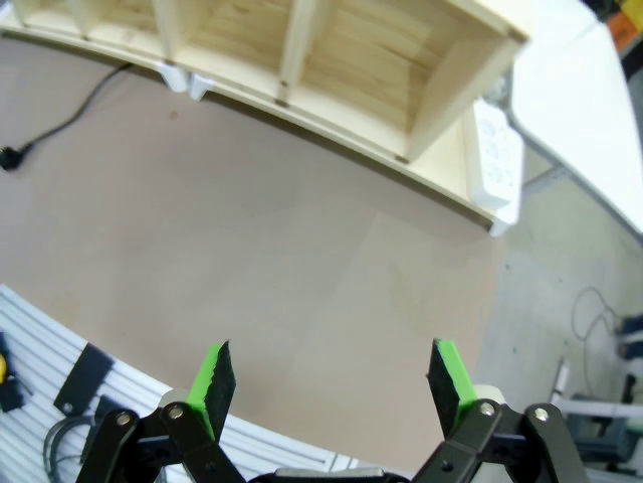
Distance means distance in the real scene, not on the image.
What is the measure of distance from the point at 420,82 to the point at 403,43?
7.0cm

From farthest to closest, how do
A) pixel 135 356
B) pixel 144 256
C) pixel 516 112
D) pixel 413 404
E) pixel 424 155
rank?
pixel 516 112
pixel 424 155
pixel 413 404
pixel 144 256
pixel 135 356

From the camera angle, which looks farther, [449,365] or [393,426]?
[393,426]

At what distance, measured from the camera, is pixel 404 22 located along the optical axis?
0.47 metres

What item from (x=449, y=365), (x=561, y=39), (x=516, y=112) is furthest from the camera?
(x=561, y=39)

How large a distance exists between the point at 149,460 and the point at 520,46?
1.263ft

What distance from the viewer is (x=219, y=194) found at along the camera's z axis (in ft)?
1.66

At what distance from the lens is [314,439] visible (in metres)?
0.46

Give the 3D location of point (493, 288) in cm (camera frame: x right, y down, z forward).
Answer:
(29.3, 6.5, 57.5)

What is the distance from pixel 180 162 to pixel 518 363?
68.12 inches

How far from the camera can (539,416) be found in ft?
0.27

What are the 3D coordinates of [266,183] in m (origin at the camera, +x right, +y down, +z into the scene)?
(-0.081, -0.097, 0.525)

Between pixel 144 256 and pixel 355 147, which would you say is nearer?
pixel 144 256

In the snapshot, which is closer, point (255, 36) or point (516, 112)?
point (255, 36)

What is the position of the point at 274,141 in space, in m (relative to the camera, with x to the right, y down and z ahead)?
(-0.073, -0.167, 0.543)

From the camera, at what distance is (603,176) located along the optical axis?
753mm

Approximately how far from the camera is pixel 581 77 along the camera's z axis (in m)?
0.86

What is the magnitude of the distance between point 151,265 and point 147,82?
31.3 cm

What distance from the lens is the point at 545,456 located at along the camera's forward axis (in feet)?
0.23

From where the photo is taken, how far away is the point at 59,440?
0.46 metres

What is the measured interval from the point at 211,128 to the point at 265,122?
0.09 m

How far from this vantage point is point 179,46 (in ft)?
1.49

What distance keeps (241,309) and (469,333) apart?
356mm
